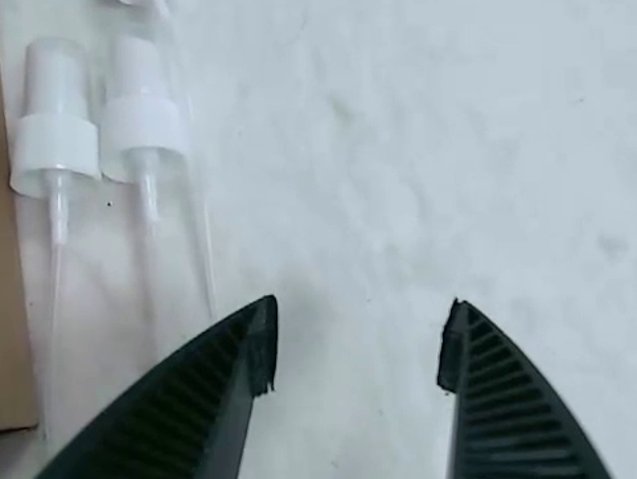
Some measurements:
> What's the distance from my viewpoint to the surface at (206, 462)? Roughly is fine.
0.09 m
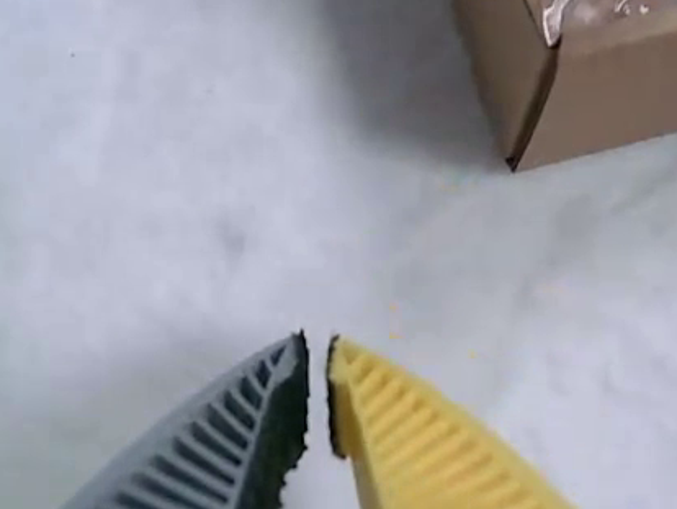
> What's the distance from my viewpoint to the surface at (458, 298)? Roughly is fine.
0.17 m
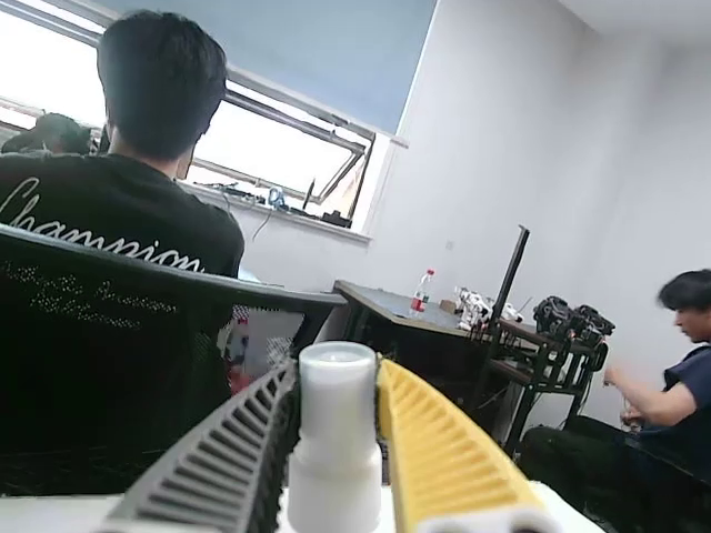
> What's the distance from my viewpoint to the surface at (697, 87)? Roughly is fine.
2.70 m
